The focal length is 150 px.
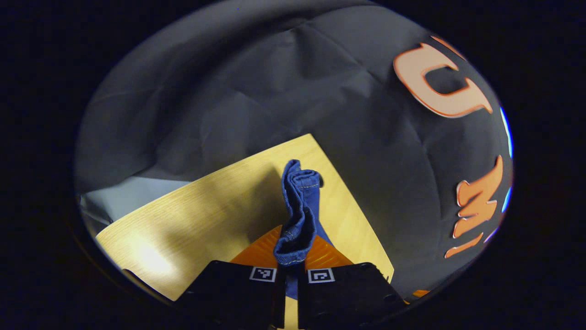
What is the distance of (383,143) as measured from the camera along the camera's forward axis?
39.3cm

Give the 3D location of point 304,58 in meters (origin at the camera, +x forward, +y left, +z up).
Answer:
(0.347, -0.036, 0.398)

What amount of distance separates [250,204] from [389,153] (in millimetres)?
427

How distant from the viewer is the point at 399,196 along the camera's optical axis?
16.19 inches

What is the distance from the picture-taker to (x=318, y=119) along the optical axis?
0.502m

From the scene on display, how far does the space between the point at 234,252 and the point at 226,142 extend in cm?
52.0

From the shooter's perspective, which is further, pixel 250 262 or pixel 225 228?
pixel 225 228

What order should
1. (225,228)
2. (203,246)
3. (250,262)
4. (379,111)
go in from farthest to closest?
1. (379,111)
2. (225,228)
3. (203,246)
4. (250,262)

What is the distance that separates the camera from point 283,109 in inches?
19.46

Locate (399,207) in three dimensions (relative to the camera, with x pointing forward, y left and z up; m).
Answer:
(0.423, -0.400, -0.169)

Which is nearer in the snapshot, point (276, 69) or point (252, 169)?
point (252, 169)

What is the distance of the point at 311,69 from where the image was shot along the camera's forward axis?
1.232 feet

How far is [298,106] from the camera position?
0.482m

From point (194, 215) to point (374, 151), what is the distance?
50.1 cm

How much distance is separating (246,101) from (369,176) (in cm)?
53.6

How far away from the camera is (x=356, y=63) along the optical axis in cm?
30.6

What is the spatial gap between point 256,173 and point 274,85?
364mm

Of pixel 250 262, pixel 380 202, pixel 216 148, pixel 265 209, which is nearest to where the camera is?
pixel 250 262

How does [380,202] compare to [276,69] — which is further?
[380,202]

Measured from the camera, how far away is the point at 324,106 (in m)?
0.458

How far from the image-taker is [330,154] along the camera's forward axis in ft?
1.788

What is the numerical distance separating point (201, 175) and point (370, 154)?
0.843m

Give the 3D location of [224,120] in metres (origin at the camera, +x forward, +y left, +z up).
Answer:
(0.502, 0.267, 0.209)
